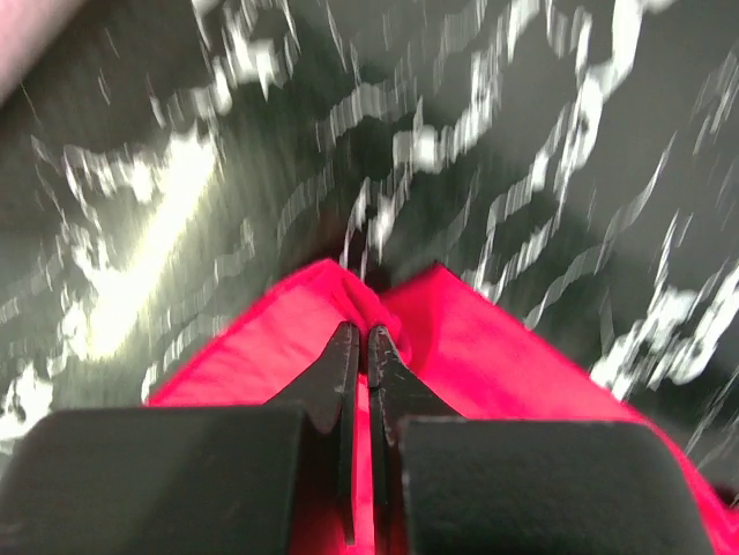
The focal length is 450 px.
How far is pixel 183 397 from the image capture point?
0.223 metres

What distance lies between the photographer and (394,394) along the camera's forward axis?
0.091 metres

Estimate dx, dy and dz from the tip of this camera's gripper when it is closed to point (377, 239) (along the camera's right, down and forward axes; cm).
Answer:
(0.5, -3.9, 6.7)

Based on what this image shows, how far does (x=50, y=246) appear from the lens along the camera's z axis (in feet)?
0.658

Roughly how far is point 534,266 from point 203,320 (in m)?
0.166

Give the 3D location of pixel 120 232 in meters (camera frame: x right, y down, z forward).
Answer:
(-0.113, -0.022, 0.202)

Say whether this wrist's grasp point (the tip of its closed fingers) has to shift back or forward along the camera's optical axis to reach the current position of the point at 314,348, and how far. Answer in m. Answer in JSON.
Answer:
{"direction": "forward", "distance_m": 0.059}

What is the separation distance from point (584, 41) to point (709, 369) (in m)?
0.195

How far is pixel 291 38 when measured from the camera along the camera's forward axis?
189 mm

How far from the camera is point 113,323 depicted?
213 mm

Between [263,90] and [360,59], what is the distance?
44 mm

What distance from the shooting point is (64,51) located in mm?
181

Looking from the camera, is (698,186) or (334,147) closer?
(334,147)

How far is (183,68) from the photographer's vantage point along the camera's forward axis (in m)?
0.187

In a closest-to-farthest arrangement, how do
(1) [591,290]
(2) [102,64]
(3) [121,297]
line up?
(2) [102,64] < (3) [121,297] < (1) [591,290]

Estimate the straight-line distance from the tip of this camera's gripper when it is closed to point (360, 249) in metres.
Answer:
0.076

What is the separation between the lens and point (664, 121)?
0.215 m

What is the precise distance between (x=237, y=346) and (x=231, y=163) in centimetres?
8.6

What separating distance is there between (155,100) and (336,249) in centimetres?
10.0

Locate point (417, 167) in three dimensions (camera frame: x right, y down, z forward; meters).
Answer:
(0.021, -0.053, 0.209)

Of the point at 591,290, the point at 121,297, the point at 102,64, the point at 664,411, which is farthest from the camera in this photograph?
the point at 664,411

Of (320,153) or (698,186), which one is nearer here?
(320,153)

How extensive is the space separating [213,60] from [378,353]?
148 millimetres

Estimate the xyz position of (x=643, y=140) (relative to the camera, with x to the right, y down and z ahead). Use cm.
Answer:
(13.2, -6.9, 21.6)

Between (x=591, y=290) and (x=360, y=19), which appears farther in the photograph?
(x=591, y=290)

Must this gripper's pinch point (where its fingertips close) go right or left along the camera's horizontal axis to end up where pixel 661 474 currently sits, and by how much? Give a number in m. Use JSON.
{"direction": "right", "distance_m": 0.022}

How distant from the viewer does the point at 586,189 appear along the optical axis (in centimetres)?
22.0
